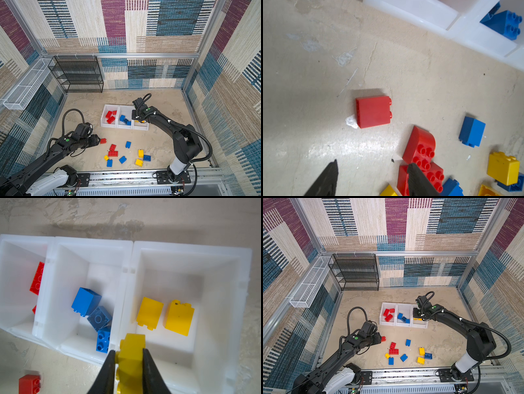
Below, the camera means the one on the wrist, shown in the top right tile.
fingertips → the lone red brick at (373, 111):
0.07 metres
